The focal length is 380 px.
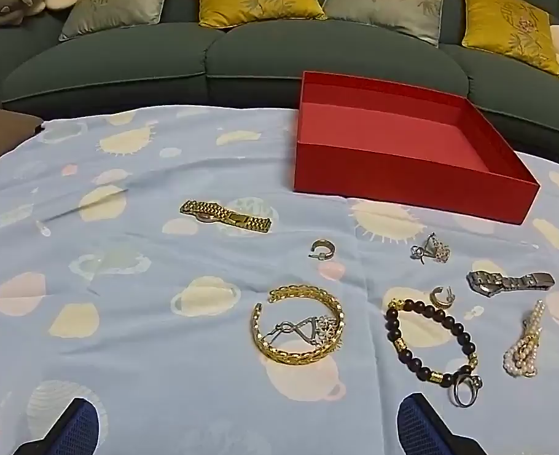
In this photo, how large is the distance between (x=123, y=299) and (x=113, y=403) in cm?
7.5

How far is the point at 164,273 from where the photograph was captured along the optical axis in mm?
257

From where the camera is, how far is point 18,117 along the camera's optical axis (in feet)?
1.58

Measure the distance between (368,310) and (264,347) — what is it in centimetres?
7.4

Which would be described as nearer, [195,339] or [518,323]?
[195,339]

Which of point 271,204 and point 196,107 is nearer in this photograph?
point 271,204

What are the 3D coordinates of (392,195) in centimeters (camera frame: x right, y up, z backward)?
(10.1, 3.1, -33.3)

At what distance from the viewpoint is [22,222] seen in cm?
30.2

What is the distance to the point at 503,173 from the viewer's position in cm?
37.8

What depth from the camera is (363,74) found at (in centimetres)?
90.3

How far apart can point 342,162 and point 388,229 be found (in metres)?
0.07

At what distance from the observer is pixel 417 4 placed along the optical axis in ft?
3.58

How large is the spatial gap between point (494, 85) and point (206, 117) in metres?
0.85

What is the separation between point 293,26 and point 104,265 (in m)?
1.02

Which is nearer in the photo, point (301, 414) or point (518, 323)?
point (301, 414)

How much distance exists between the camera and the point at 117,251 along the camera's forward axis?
0.901 ft

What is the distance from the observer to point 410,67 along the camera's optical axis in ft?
2.97

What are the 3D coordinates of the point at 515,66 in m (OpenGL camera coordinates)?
(0.761, 0.559, -0.989)

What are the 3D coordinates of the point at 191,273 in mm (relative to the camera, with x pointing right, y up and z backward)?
(-61, -31, -259)

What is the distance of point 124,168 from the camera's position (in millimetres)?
376

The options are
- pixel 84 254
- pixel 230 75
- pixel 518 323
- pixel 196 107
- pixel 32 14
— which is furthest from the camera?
pixel 32 14

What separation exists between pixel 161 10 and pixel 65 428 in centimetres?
141.5

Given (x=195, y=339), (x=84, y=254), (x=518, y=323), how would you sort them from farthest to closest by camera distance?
(x=84, y=254)
(x=518, y=323)
(x=195, y=339)
